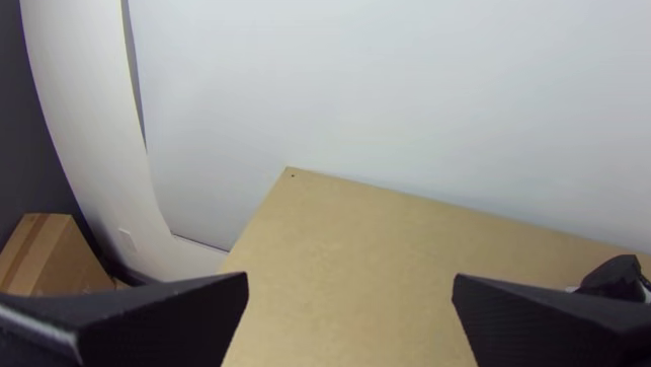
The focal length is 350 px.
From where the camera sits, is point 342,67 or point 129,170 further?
point 129,170

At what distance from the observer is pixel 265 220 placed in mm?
608

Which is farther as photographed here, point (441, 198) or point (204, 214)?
point (204, 214)

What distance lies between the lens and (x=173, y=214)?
970 mm

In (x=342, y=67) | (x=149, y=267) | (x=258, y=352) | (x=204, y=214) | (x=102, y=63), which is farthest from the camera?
(x=149, y=267)

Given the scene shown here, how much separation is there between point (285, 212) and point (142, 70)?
473 millimetres

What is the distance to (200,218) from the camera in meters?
0.941

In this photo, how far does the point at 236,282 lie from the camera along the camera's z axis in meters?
0.100

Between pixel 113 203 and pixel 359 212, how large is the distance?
931mm

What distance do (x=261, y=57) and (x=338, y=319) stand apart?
1.522 ft

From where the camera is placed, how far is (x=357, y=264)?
21.34 inches

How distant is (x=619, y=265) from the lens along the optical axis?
277 mm

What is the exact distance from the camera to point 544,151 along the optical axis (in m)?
0.555

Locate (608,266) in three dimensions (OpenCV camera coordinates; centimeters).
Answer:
(31.3, 9.1, 28.7)

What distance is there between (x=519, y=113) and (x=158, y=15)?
2.366ft

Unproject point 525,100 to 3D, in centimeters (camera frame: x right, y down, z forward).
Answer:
(33.8, -14.4, 51.5)

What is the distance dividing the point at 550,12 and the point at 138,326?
60.4cm

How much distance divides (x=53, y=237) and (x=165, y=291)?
1.112 meters

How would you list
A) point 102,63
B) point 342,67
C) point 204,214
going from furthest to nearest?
point 204,214
point 102,63
point 342,67

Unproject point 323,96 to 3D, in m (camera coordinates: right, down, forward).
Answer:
(-0.005, -0.156, 0.620)

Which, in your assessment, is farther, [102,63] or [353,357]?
[102,63]

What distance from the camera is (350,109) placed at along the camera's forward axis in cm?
62.2

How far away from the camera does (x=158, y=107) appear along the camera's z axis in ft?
2.441
